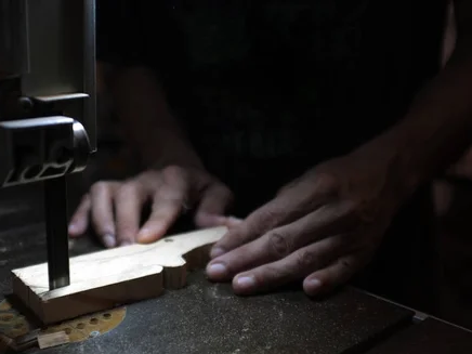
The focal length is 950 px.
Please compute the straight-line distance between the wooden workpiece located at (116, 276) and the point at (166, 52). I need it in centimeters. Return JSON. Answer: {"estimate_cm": 43.4}
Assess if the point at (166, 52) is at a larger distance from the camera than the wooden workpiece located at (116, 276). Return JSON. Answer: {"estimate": true}
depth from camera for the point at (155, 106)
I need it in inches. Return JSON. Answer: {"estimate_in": 44.7}
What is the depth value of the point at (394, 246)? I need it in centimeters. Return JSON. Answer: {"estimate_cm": 103.3}
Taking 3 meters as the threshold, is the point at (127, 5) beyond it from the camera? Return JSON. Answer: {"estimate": false}
